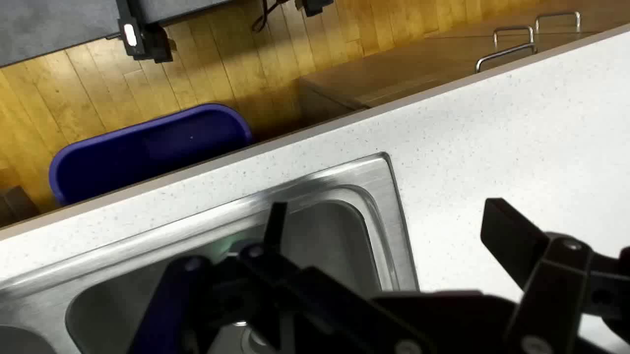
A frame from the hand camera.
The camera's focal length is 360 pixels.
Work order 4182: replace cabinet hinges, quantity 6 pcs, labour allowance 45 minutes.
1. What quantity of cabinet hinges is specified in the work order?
The work order specifies 6 pcs.
2. Estimate how far from the lens the purple bin at (152, 148) is. Use centimetres.
102.5
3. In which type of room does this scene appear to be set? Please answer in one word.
Kitchen
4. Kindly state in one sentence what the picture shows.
The picture shows a black gripper over a metal sink set into a light countertop, with a dark blue-purple bin on the wooden floor beyond it.
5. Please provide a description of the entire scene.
A black gripper is positioned above a pale speckled countertop fitted with a stainless steel sink. Beyond the counter's edge, a dark blue-purple bin rests on a wooden floor near wooden cabinetry with metal handles. Part of a dark grey surface with black hardware attached is visible at the top left.
